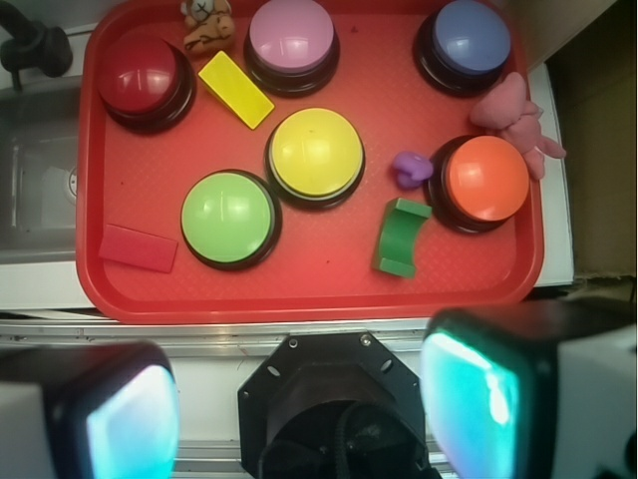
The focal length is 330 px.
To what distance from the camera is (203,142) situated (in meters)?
0.293

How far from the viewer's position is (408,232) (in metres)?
0.278

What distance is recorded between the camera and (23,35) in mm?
253

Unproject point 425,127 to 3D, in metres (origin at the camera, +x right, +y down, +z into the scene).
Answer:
(0.112, -0.107, 0.296)

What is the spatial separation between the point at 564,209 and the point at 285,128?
0.889 ft

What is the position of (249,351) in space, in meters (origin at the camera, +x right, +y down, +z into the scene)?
(-0.046, 0.093, 0.283)

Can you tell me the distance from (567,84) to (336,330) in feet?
1.083

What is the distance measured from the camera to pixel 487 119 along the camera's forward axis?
26.6cm

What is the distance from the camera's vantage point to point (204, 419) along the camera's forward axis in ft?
0.924

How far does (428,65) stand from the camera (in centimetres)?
28.7

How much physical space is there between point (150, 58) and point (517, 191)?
32.5 cm

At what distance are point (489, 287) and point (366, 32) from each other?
0.264 m

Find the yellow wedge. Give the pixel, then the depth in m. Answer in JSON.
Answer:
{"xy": [234, 88], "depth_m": 0.282}

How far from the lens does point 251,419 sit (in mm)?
261

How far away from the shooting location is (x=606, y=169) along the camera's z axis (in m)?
0.270

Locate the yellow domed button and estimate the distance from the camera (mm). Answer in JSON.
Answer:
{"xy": [315, 154], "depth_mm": 259}

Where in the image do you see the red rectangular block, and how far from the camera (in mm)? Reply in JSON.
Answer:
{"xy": [139, 247], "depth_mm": 286}

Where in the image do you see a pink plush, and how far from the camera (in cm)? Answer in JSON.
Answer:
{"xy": [515, 118], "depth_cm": 25.7}

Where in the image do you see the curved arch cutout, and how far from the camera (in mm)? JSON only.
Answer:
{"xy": [399, 237], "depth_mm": 279}

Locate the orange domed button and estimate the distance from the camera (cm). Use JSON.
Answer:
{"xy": [485, 182], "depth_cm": 25.9}
